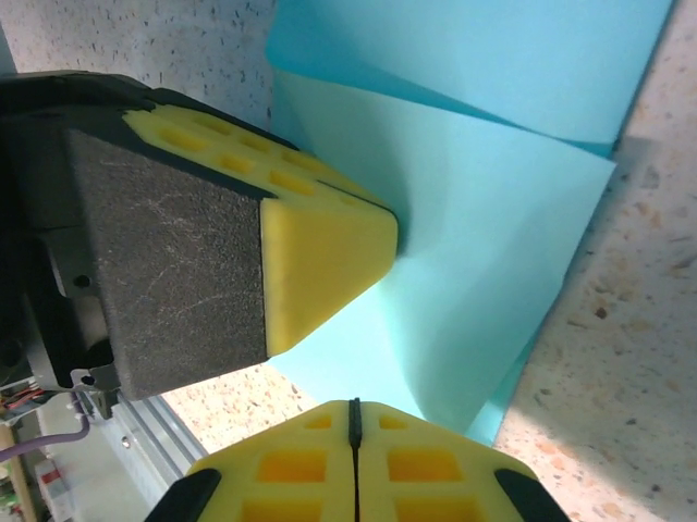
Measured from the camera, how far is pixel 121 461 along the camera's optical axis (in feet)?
1.20

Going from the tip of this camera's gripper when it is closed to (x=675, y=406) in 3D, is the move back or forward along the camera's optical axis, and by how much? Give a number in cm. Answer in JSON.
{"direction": "back", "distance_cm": 1.7}

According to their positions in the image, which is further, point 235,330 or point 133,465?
point 133,465

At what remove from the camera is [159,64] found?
0.569ft

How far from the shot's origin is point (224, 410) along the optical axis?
8.13 inches

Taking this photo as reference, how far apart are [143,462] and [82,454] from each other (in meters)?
0.24

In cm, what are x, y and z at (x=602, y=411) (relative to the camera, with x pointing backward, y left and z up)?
(-8.5, -5.1, -2.9)

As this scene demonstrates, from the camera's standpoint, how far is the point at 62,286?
0.08m

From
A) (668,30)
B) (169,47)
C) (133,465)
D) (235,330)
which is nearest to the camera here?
(668,30)

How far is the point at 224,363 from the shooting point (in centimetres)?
8.9

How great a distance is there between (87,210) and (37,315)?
0.03 metres

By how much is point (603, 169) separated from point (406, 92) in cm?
4.6

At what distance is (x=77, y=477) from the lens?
557 millimetres

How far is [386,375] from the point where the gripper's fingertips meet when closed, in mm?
33

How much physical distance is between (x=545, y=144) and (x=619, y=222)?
0.064ft

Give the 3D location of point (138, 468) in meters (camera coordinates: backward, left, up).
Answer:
(-0.328, 0.164, -0.158)

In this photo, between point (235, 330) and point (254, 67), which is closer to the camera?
point (235, 330)

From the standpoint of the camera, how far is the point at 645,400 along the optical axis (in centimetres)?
7.9

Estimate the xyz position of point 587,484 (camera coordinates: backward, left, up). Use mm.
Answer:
(-90, -51, -47)

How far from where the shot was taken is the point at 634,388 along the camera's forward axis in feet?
0.26

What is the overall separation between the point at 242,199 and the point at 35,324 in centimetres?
5.4

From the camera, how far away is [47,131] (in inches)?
2.83

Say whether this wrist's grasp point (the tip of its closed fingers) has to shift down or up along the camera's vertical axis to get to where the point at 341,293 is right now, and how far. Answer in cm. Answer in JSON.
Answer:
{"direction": "up", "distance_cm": 2.8}

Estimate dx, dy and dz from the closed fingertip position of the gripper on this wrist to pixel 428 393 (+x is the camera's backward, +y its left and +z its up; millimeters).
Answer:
(-22, -20, 0)

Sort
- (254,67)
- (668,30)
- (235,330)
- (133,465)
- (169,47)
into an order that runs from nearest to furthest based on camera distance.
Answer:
(668,30) < (235,330) < (254,67) < (169,47) < (133,465)

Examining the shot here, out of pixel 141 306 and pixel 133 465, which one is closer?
pixel 141 306

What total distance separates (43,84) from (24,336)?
5.4 centimetres
